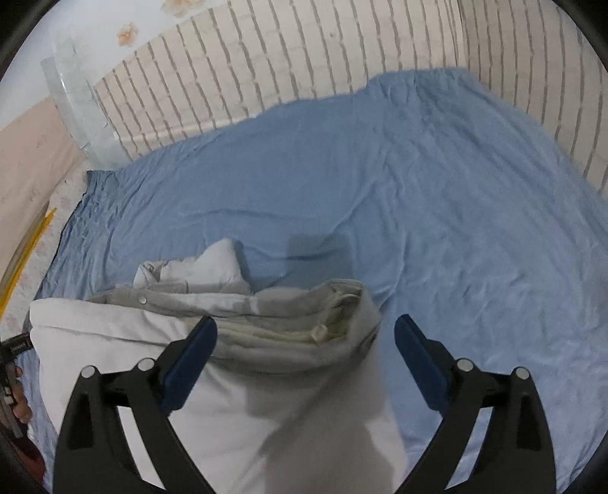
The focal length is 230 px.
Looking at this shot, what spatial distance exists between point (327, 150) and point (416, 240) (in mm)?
334

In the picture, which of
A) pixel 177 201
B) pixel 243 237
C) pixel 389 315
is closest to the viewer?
pixel 389 315

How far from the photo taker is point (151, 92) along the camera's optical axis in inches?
29.31

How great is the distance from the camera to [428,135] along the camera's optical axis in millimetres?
526

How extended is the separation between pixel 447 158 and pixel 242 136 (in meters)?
0.68

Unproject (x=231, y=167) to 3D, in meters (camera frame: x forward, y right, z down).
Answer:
(0.594, -0.220, -0.236)

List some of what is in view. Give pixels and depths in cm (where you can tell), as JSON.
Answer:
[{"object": "jacket", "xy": [265, 315]}, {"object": "sheet", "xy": [456, 189], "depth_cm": 38.3}]

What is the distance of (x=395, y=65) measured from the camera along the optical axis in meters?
0.80

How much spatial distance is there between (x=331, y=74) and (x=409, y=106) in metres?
0.47

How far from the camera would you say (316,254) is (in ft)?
1.20

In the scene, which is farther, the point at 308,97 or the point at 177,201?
the point at 308,97

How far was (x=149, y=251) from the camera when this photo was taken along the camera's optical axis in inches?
17.75

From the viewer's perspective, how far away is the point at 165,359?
0.225 feet

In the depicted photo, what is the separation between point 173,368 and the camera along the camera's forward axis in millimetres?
65

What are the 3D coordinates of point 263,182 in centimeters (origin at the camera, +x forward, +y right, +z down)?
(50.9, -10.6, -16.0)

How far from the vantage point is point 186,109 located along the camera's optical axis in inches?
34.45

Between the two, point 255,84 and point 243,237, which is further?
point 255,84

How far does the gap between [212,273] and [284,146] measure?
0.44 metres
